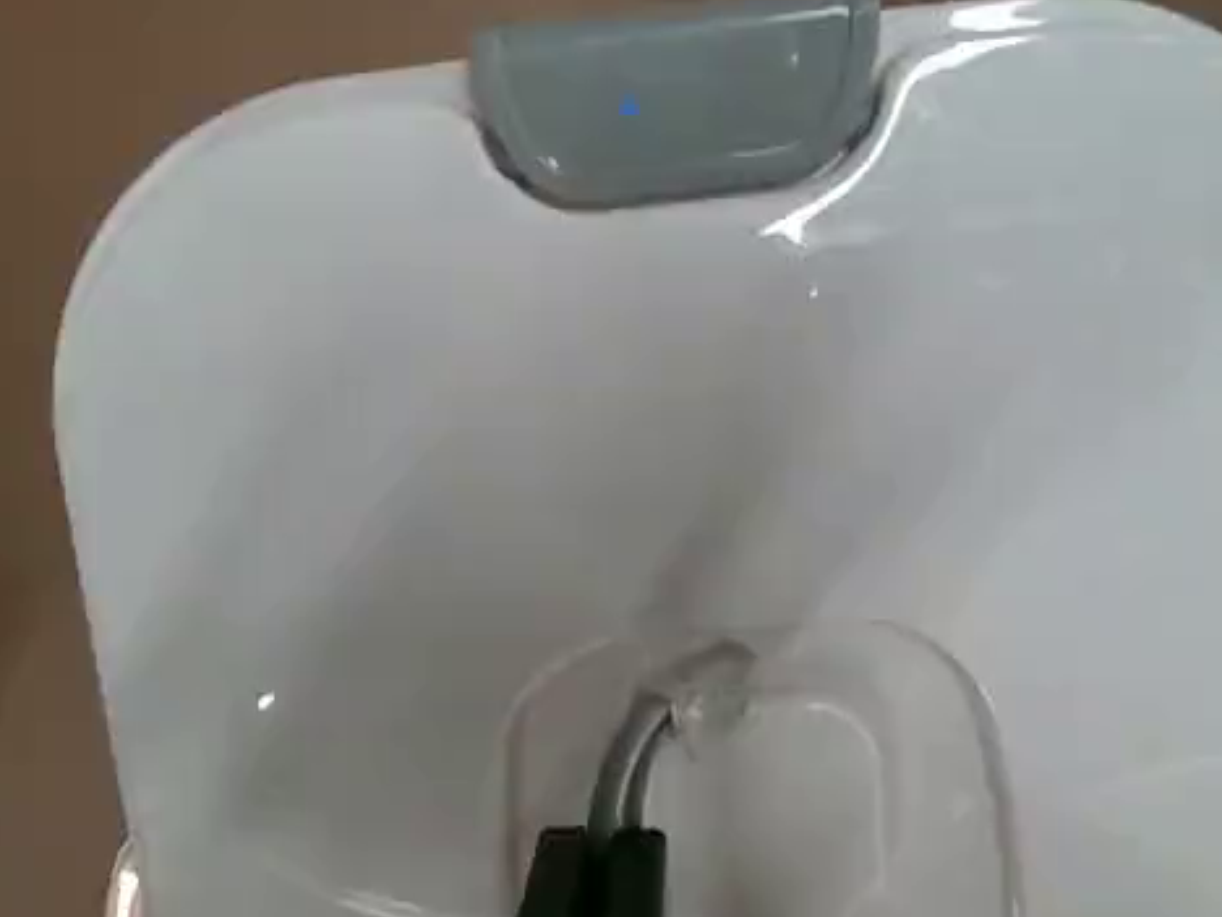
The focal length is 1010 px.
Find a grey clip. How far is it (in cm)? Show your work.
Location: (721, 95)
Endpoints: (485, 127), (870, 75)
Size in pixels = √((870 − 485)² + (127 − 75)²) = 388 px
Real size ≈ 6.0 cm
Depth = focal length × real size ÷ size in pixels = 1010 × 6.0 ÷ 388 = 15.6 cm
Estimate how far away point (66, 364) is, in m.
0.153
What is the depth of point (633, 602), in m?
0.173
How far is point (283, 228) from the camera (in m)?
0.157
